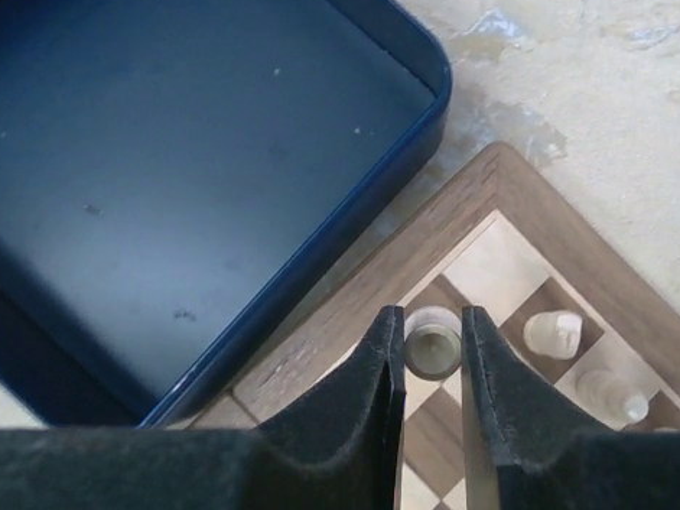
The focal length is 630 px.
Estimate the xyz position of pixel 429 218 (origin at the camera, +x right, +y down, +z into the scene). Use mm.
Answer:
(35, -14, 242)

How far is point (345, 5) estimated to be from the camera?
10.50 inches

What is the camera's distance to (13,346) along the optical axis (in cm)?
24.9

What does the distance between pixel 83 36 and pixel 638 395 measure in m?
0.276

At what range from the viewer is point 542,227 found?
237 mm

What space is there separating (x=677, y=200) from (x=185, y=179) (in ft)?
0.700

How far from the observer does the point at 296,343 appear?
0.797ft

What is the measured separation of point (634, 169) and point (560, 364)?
0.314 feet

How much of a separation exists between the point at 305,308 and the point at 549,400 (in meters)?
0.182

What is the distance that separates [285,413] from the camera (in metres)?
0.087

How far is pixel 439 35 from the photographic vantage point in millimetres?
275

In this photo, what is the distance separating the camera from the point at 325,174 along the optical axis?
10.70 inches

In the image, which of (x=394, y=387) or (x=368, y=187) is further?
(x=368, y=187)

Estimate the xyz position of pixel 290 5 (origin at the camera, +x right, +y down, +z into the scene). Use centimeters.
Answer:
(-2.1, -11.0, 28.1)

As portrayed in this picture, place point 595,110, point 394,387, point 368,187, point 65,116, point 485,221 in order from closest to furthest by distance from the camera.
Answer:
1. point 394,387
2. point 368,187
3. point 485,221
4. point 595,110
5. point 65,116

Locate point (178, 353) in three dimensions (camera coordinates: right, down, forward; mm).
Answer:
(-65, 40, 271)

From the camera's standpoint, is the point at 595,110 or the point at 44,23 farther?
the point at 44,23

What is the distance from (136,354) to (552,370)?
0.553ft

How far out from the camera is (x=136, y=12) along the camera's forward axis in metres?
0.289

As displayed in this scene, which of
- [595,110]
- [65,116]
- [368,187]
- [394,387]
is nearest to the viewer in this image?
[394,387]

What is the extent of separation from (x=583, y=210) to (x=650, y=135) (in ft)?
0.151

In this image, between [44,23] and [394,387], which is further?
[44,23]

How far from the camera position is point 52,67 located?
290 mm
